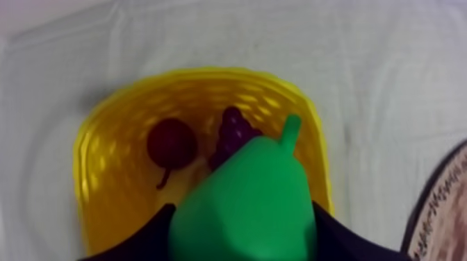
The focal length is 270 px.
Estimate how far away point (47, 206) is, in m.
0.31
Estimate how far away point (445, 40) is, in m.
0.31
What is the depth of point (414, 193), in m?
0.29
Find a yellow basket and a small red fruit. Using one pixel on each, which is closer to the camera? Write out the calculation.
Yellow basket: at (89, 173), depth: about 21.0 cm
Small red fruit: at (171, 142), depth: about 26.6 cm
Depths: 21.0 < 26.6
Answer: yellow basket
